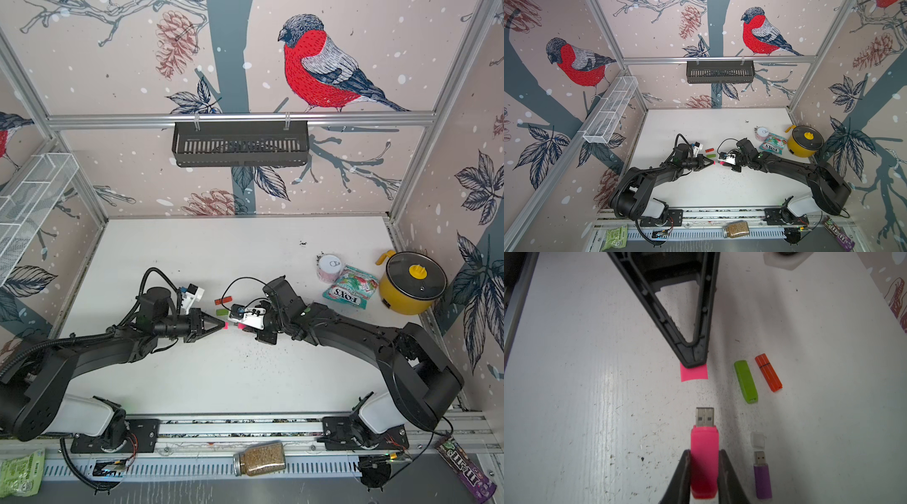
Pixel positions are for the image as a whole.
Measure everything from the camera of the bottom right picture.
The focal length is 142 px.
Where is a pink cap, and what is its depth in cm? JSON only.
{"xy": [694, 374], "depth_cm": 9.5}
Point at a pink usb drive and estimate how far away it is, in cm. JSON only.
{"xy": [704, 441], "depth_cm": 9.1}
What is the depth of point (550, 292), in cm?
19.4
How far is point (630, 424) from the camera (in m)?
0.163
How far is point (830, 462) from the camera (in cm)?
19.5
